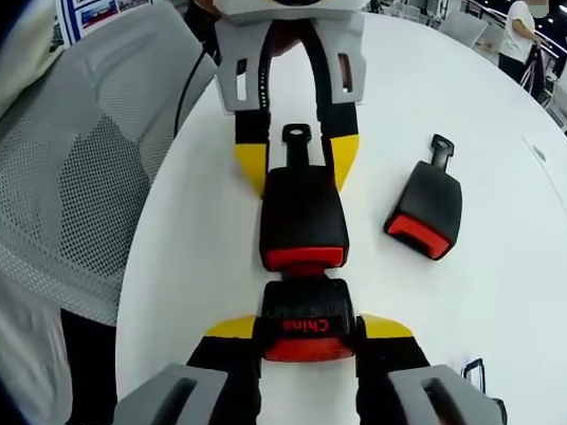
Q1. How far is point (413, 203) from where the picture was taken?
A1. About 13 cm from the camera.

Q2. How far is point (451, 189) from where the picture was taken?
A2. About 14 cm from the camera.

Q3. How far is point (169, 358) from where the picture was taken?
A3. About 11 cm from the camera.

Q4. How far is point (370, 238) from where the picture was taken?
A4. About 15 cm from the camera.

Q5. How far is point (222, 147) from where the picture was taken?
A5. About 22 cm from the camera.

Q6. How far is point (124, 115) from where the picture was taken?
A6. About 24 cm from the camera.

